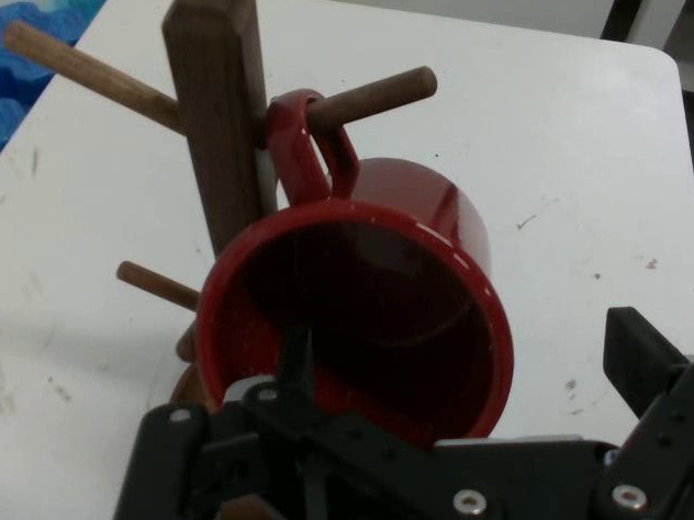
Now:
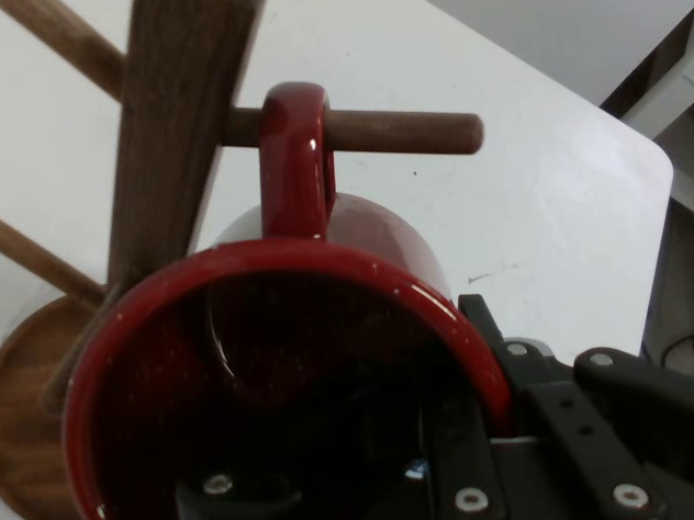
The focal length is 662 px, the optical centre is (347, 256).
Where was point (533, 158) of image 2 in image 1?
[540, 103]
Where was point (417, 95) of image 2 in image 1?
hidden
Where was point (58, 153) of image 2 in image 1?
[141, 245]
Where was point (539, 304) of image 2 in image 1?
[591, 225]
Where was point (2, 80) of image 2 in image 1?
[78, 205]
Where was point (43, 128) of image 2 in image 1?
[123, 231]
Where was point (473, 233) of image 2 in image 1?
[508, 186]
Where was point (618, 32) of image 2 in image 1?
out of view
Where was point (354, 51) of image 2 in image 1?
[349, 74]
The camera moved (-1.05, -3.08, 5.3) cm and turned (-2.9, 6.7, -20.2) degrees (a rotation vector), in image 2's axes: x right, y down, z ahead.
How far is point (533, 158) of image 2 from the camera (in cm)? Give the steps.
In image 1: (540, 103)
Lens distortion: small
Without the rotation = (540, 103) rotated by (2.9, -6.7, 20.2) degrees = (507, 135)
Shift in x = 507 - 533 = -26 px
Pixels from centre = 507 - 347 = 160 px
Depth = (focal length · move right - pixels from centre · move ahead) / shift = (662 · (-1.05) - 160 · 5.3) / (-26) = (-695.1 - 848) / (-26) = -1543.1 / (-26) = 59.3 cm
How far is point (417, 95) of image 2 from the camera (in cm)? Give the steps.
In image 1: hidden, so can't triangulate
Estimated depth ≈ 57.6 cm
